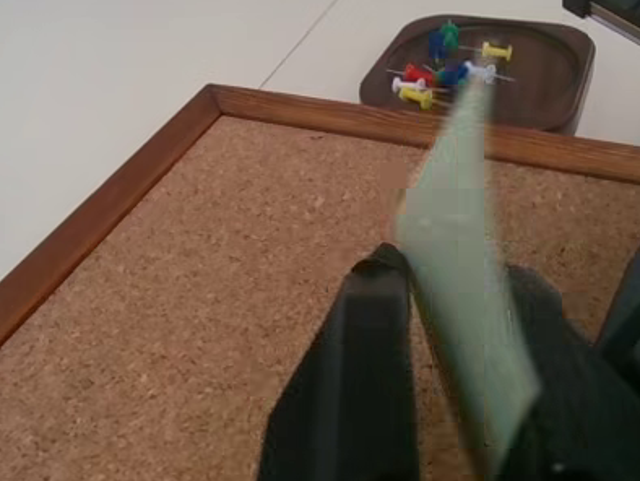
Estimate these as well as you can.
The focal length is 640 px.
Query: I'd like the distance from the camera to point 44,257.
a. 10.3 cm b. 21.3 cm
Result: b. 21.3 cm
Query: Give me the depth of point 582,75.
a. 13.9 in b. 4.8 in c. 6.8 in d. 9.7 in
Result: d. 9.7 in
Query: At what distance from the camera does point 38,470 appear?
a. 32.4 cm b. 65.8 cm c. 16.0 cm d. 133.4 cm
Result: c. 16.0 cm
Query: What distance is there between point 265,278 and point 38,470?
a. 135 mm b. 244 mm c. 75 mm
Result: c. 75 mm
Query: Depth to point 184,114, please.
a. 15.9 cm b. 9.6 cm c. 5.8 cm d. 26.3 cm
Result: d. 26.3 cm
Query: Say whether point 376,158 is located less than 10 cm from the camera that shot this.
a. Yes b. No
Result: b. No
